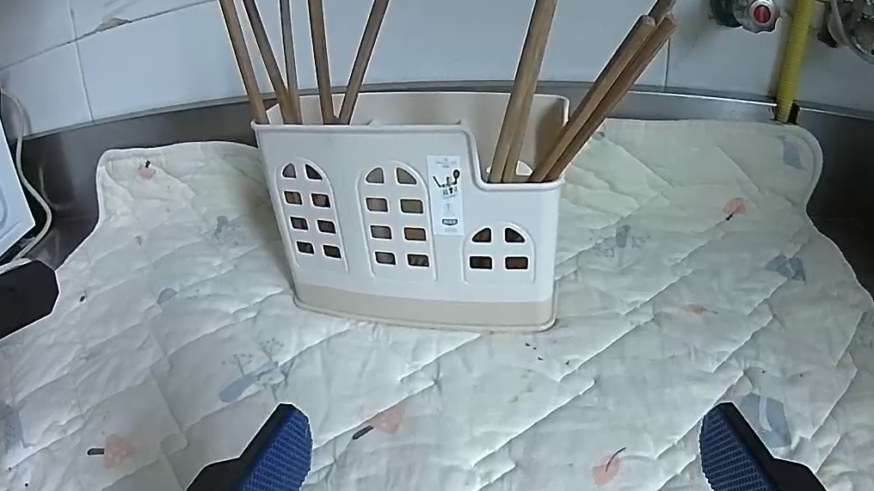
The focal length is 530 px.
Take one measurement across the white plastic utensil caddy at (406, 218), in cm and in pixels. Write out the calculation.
Actual span ≈ 15.7 cm
Opposite edges: (405, 324), (409, 92)
Span in pixels = √((409 − 405)² + (324 − 92)²) = 232 px
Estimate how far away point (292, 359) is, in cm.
32.7
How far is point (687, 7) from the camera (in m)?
0.422
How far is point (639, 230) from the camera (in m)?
0.457
